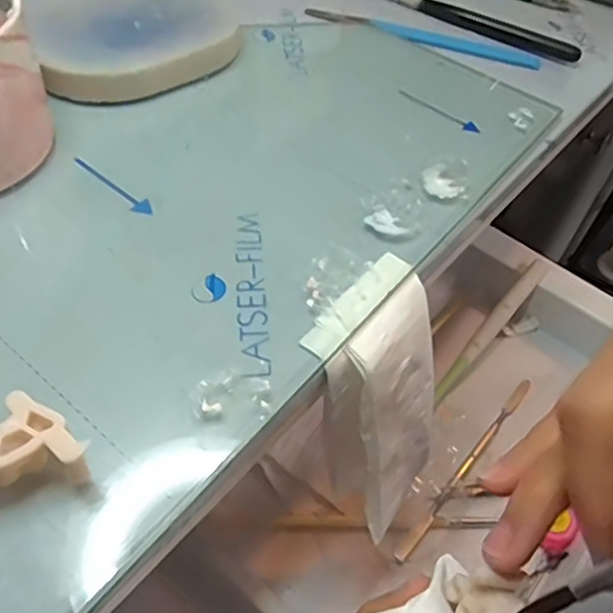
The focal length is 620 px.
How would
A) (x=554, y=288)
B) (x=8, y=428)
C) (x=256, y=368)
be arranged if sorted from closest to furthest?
1. (x=8, y=428)
2. (x=256, y=368)
3. (x=554, y=288)

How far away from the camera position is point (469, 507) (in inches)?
14.13

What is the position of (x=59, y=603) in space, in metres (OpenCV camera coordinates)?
(-0.063, 0.076, 0.159)

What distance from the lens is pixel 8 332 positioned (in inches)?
8.23

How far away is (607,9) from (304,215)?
290 millimetres

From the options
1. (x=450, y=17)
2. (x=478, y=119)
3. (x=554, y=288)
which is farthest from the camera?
(x=554, y=288)

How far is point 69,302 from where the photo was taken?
0.219m

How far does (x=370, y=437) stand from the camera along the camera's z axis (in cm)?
24.0

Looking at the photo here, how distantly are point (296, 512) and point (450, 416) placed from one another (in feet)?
0.384

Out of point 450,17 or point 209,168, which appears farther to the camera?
point 450,17

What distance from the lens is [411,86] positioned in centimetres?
32.2

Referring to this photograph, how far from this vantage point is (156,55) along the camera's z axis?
0.290 metres

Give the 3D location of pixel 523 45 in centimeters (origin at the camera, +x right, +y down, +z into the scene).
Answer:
(12.6, -15.2, 35.9)

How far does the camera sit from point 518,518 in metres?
0.172

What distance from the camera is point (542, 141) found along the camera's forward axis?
308 mm

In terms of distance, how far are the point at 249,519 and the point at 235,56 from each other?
0.820 feet

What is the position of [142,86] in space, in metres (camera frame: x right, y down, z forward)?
(-0.076, -0.102, 0.286)

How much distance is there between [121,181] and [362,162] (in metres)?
0.106

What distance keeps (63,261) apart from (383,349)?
0.123 meters

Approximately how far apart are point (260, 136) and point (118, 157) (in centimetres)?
6.5

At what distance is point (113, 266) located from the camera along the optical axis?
0.230 metres

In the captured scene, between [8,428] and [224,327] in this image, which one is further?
[224,327]

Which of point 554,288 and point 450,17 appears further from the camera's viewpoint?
point 554,288
